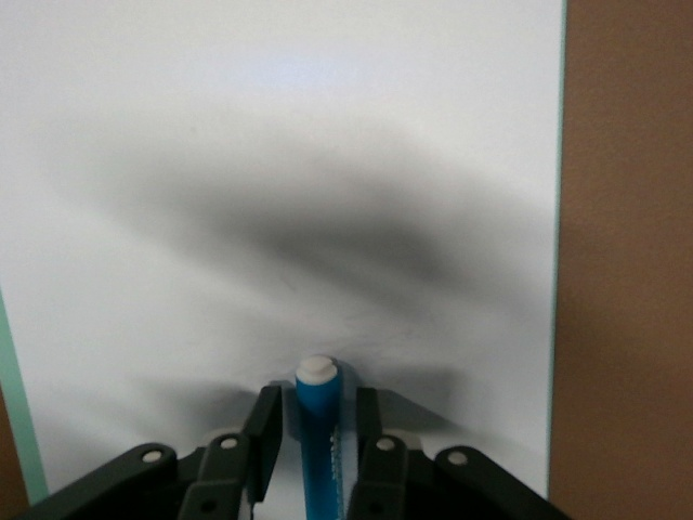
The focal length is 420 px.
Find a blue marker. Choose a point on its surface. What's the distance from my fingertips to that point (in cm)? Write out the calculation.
Where the fingertips would meet: at (321, 414), depth: about 16.4 cm
Blue marker: at (319, 434), depth: about 15.3 cm
Ahead = object depth - fingertip depth = 15.3 - 16.4 = -1.1 cm
Right of the fingertips: about 0.0 cm
Down from the fingertips: about 0.4 cm
Total distance = sqrt(ahead^2 + right^2 + down^2) = sqrt((-1.1)^2 + 0.0^2 + 0.4^2) = 1.2 cm
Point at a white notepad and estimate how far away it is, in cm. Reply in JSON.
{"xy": [326, 163], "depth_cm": 14.6}
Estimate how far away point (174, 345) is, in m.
0.163
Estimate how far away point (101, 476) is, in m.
0.103
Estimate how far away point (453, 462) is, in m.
0.108
